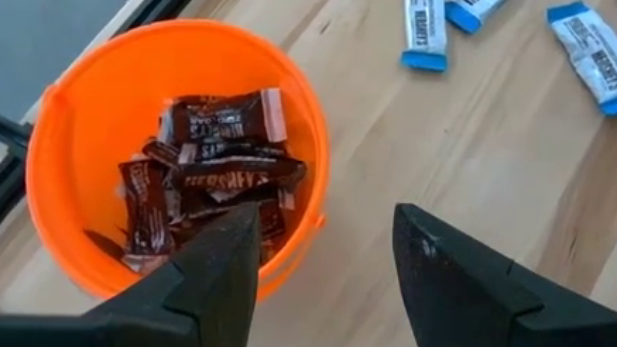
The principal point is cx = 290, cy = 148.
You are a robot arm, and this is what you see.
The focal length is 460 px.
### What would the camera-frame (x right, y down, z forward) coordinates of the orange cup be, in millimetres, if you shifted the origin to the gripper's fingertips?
(-73, -70, 150)

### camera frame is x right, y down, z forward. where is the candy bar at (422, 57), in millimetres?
(100, -68, 344)

